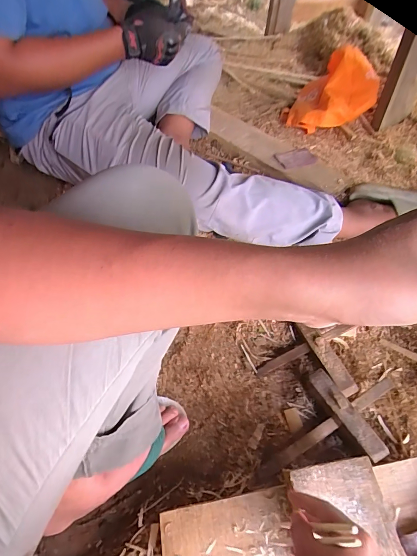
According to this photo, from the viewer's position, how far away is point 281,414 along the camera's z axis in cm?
57.7

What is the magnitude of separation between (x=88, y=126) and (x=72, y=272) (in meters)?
0.600

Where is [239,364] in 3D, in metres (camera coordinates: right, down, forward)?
(0.060, 0.165, 0.641)

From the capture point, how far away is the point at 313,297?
0.612 ft

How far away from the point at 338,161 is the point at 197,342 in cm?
75.4

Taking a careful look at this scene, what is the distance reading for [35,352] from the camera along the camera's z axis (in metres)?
0.254

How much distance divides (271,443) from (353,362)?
8.54 inches

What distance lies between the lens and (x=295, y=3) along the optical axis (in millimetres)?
1371

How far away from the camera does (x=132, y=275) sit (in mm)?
202

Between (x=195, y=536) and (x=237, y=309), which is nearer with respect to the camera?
(x=237, y=309)

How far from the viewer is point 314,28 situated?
4.188 ft

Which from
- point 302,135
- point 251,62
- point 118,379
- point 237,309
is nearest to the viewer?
point 237,309

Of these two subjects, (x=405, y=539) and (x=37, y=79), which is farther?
(x=37, y=79)

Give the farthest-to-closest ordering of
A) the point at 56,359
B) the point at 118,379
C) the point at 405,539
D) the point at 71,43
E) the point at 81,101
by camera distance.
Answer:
the point at 81,101 → the point at 71,43 → the point at 405,539 → the point at 118,379 → the point at 56,359

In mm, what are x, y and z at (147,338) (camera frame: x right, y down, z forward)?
(-54, 53, 296)

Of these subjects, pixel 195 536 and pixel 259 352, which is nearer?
pixel 195 536

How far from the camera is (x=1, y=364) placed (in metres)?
0.255

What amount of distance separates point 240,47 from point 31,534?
1610mm

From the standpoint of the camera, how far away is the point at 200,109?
964 mm

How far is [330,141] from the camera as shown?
1.085 metres

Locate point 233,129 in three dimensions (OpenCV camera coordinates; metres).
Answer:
(0.074, -0.445, 1.008)

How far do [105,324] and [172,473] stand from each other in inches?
16.98

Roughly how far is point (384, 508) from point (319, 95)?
1.121 m
